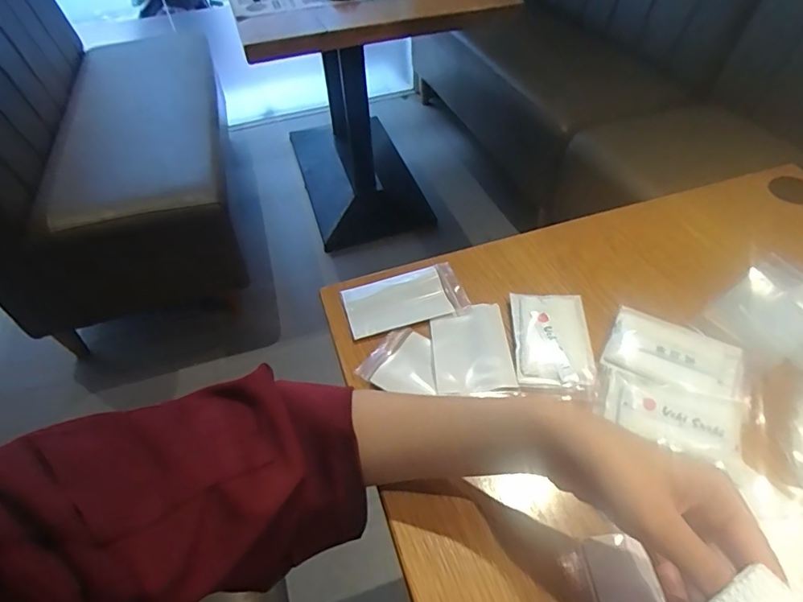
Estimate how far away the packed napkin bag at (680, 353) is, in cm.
41.2
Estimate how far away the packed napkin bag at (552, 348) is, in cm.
43.1
